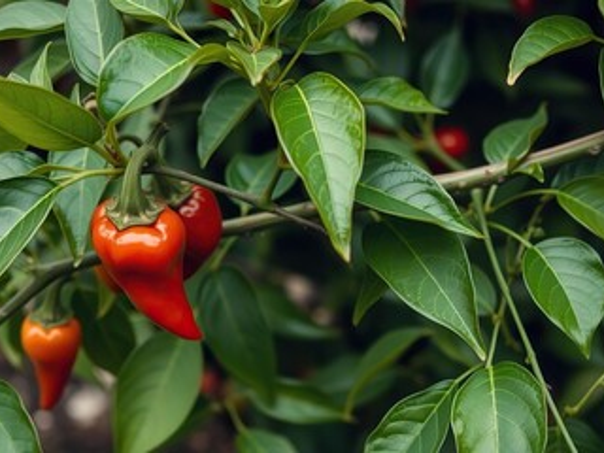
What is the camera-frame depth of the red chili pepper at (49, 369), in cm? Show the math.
Opposite edges: (50, 325), (49, 410)
Physical size across the view ≈ 3.0 cm
Size in the image = sqrt((50 - 49)^2 + (410 - 325)^2) = 85 px
Focal length ≈ 2060 px
Distance from the camera = focal length * physical size / size in the image = 2060 * 3.0 / 85 = 72.7 cm
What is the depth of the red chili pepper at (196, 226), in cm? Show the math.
Opposite edges: (192, 184), (199, 269)
Physical size across the view ≈ 2.7 cm
Size in the image = sqrt((199 - 192)^2 + (269 - 184)^2) = 85 px
Distance from the camera = focal length * physical size / size in the image = 2060 * 2.7 / 85 = 65.4 cm
